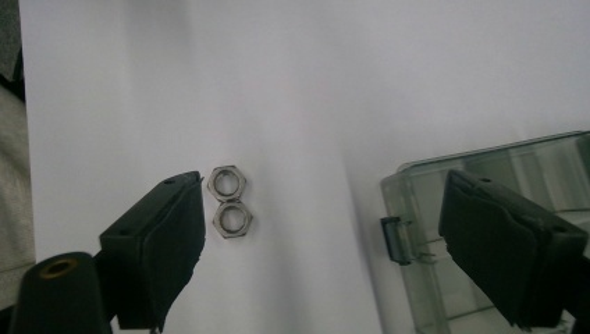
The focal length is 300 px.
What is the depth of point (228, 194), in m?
0.186
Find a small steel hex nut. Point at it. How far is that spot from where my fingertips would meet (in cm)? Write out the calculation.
Where the fingertips would meet: at (318, 184), depth ≈ 11.2 cm
Small steel hex nut: at (226, 231), depth ≈ 17.5 cm
Ahead = object depth − fingertip depth = 17.5 − 11.2 = 6.3 cm
Right of the fingertips ≈ -4.8 cm
Down from the fingertips ≈ 3.1 cm
Distance = √(ahead² + right² + down²) = √(6.3² + (-4.8)² + 3.1²) = 8.5 cm
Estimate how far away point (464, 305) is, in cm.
19.4
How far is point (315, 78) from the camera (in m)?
0.208
